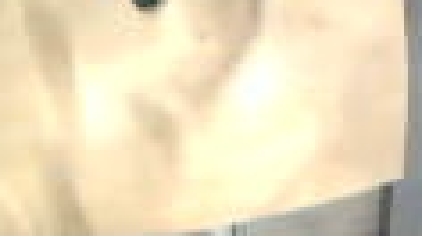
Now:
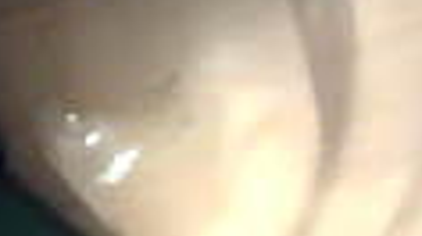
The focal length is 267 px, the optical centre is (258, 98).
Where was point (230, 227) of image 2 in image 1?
out of view
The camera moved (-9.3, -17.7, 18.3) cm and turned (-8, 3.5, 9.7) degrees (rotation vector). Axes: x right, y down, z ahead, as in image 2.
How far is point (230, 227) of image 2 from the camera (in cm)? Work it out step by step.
Match in image 1: out of view, so can't triangulate
Estimated depth ≈ 7.4 cm
